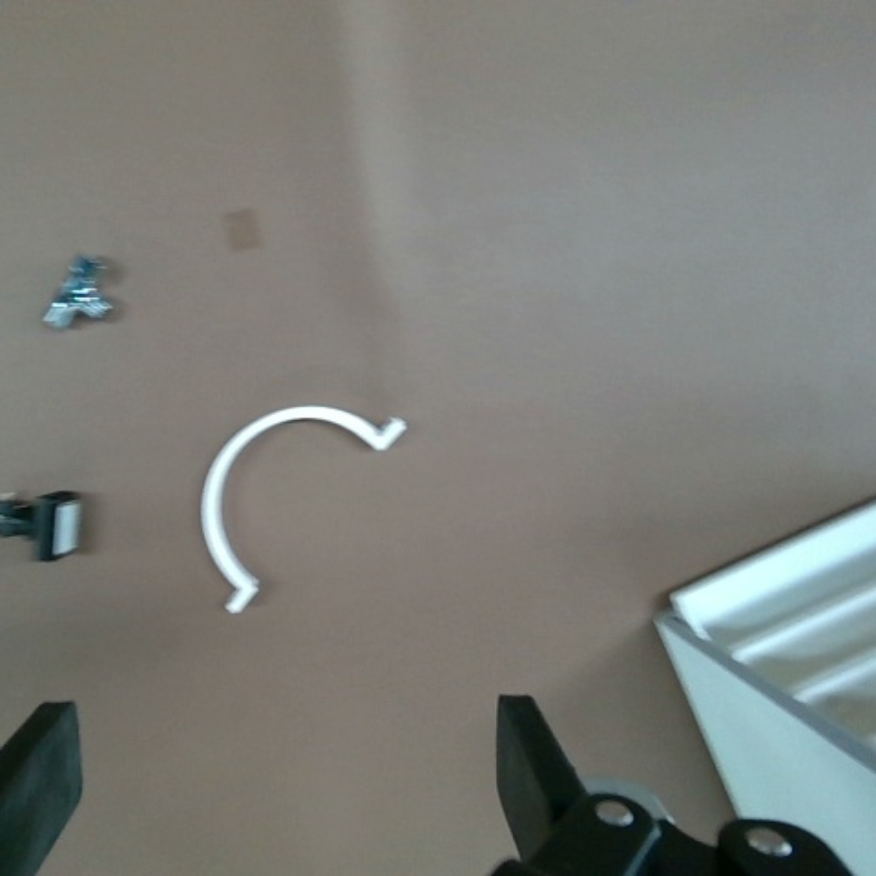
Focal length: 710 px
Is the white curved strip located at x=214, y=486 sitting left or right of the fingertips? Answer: left
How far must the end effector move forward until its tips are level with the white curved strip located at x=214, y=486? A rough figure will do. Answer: 15 inches
